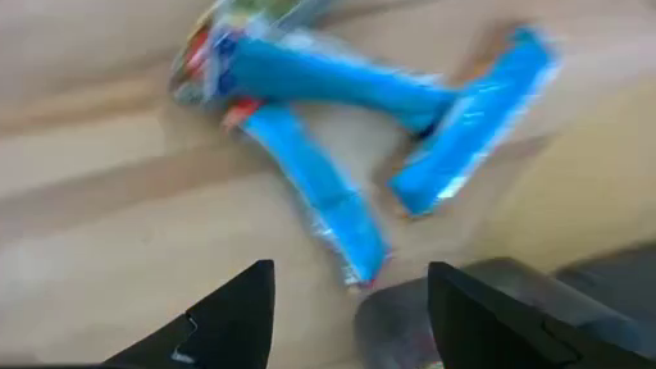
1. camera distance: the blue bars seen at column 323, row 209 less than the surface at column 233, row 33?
no
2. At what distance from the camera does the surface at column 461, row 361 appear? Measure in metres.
0.084 metres
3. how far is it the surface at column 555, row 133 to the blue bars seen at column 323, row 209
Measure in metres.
0.157 metres
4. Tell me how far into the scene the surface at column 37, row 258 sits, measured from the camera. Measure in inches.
8.6 inches
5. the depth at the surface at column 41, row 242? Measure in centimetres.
21.7 centimetres
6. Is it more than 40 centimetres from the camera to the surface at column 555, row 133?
no
